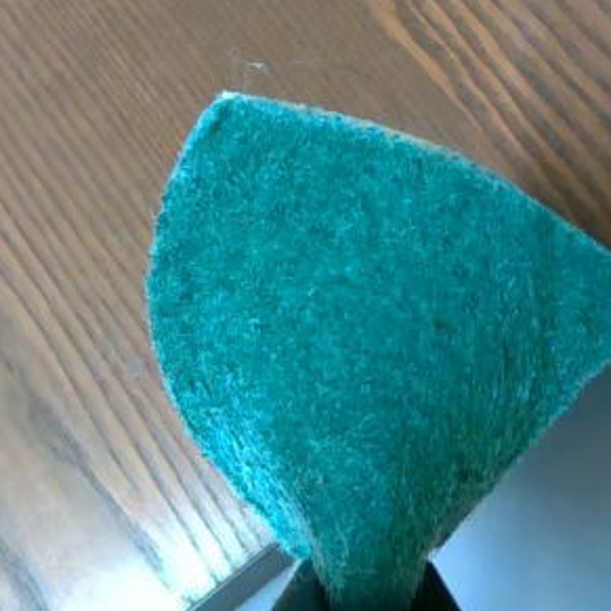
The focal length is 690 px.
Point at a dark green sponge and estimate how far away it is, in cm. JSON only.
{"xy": [391, 313], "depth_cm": 8.3}
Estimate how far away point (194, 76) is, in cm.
26.1
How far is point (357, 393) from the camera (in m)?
0.082
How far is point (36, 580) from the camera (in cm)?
23.7
